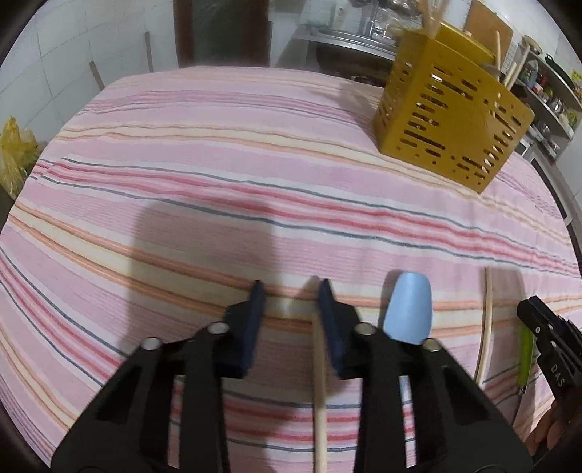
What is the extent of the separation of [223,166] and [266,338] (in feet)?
0.417

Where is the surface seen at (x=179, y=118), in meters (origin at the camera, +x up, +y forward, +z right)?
(0.122, 0.197, -0.119)

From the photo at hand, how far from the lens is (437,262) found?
0.461 feet

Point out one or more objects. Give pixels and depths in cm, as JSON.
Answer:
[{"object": "wooden chopstick", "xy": [319, 381], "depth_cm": 9.7}]

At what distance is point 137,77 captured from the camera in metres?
0.271

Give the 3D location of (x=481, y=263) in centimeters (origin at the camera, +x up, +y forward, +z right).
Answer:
(-2.8, 14.4, 16.7)

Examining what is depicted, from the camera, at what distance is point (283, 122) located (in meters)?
0.204

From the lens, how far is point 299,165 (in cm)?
17.4

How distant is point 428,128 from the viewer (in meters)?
0.165

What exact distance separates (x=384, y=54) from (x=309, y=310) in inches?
37.14

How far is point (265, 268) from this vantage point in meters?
0.128

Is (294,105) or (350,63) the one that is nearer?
(294,105)

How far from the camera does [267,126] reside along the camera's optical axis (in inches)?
7.78

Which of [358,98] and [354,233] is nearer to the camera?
[354,233]

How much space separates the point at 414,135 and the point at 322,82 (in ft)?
0.568

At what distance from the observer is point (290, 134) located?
0.637 feet

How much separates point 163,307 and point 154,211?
0.226ft

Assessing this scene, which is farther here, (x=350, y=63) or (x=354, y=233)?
(x=350, y=63)
